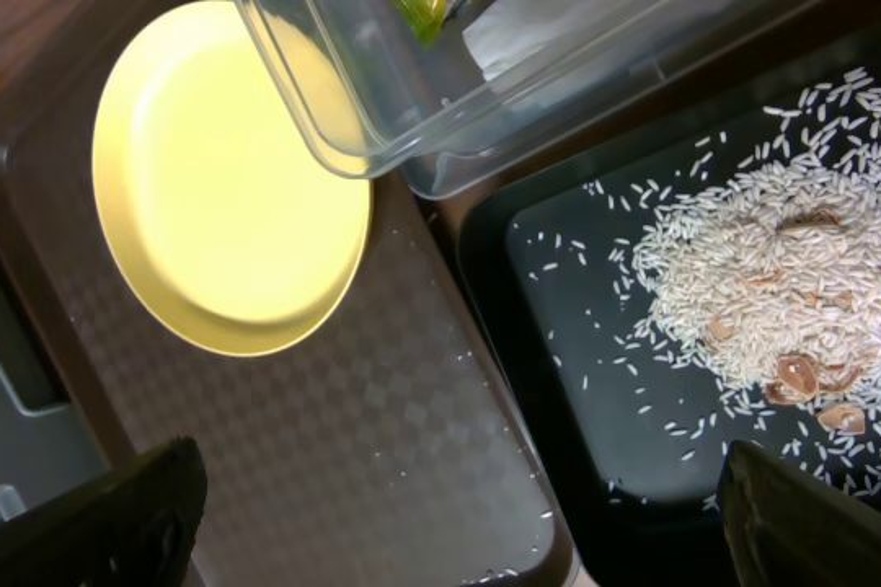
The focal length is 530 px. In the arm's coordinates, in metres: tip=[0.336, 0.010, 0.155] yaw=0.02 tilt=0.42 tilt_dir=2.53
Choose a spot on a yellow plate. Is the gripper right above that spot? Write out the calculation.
Yellow plate: at (237, 225)
Where the gripper would land: (577, 307)
Error right in the picture ≈ -0.193 m
Error up in the picture ≈ 0.033 m
Picture right, in the arm's axes = (cos(yaw), sin(yaw)) = (cos(0.02), sin(0.02)) = (1.000, 0.020)
Picture up, in the arm's axes = (-sin(yaw), cos(yaw)) = (-0.020, 1.000)
Move = error right × picture right + error up × picture up = -0.193 × (1.000, 0.020) + 0.033 × (-0.020, 1.000) = (-0.194, 0.029) m
Goal = tip + move = (0.336, 0.010) + (-0.194, 0.029) = (0.142, 0.039) m
Length of the move = √((-0.194)² + 0.029²) = 0.196 m
Lined up (within 0.02 m)? 0.196 ≥ 0.02, so no
